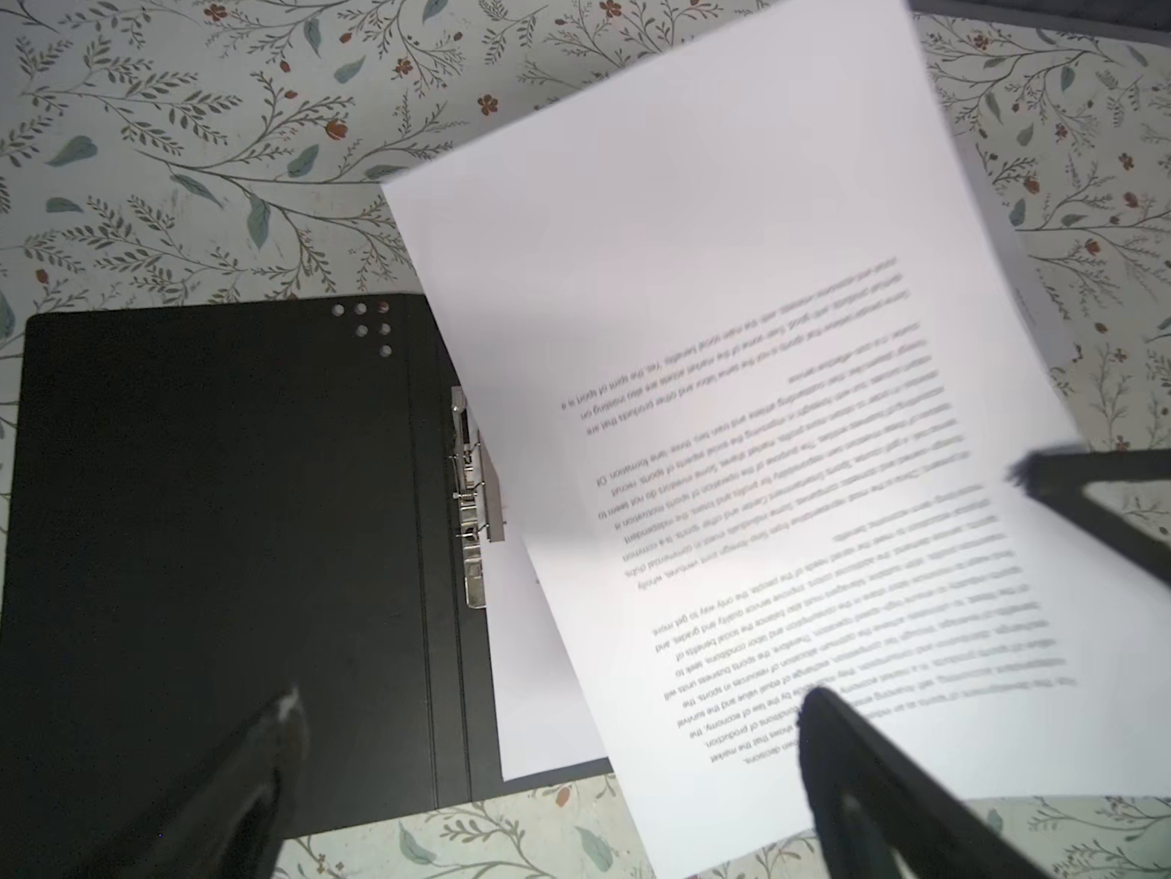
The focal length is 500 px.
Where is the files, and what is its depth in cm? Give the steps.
Pixel: (764, 373)
Opposite edges: (551, 614), (1052, 383)
Apparent size = sqrt((1052 - 551)**2 + (614 - 383)**2) = 552 px
Physical size ~ 20.9 cm
Depth = focal length * physical size / apparent size = 500 * 20.9 / 552 = 18.9 cm
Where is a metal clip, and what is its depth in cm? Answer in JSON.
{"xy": [474, 511], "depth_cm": 33.0}
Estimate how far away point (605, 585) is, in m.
0.204
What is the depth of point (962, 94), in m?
0.471
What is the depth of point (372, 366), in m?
0.341
